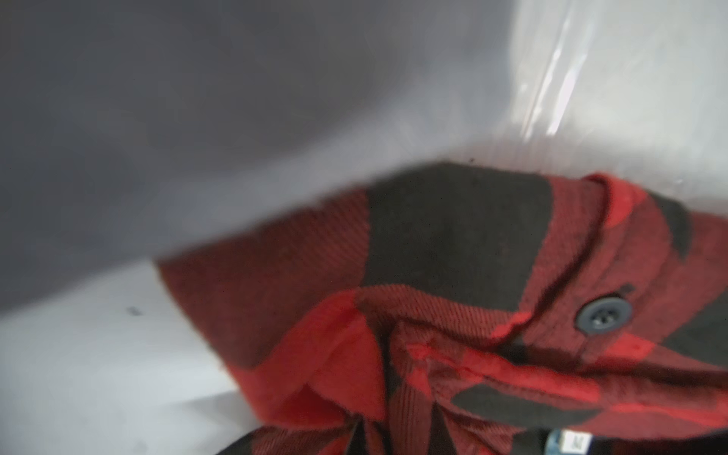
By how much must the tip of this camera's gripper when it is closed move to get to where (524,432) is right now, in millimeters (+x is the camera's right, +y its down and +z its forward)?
(67, 32, 17)

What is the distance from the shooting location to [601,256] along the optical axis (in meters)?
0.069

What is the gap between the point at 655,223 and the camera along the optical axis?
0.224 ft

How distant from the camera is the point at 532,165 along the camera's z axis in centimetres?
7.1

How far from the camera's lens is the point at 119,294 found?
0.263ft

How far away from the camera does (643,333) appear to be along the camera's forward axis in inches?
3.22

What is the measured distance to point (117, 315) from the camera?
0.270ft

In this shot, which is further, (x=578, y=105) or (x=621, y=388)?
(x=621, y=388)

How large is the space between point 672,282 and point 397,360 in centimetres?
8.2

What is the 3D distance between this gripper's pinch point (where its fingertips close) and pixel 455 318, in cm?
3.9

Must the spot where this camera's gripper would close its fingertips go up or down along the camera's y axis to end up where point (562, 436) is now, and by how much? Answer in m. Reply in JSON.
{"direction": "down", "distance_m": 0.036}

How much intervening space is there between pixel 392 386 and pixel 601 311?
6.6 centimetres

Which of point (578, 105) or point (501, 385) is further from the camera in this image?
point (501, 385)

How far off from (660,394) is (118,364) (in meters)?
0.194

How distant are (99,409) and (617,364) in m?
0.190

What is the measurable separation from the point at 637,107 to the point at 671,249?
0.037 metres

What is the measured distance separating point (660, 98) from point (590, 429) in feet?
0.374

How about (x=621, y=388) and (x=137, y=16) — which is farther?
(x=621, y=388)

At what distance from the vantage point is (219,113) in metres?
0.072

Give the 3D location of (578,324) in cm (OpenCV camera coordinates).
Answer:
(6.4, 2.7, 7.9)

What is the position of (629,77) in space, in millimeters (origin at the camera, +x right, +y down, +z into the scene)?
(62, -35, 61)

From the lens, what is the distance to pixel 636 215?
0.068 meters

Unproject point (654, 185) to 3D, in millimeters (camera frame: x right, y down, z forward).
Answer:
(83, -13, 74)

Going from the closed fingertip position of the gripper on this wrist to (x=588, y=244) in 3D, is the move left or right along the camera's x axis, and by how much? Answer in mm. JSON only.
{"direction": "right", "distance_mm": 59}

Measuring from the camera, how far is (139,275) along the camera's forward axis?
0.260 feet
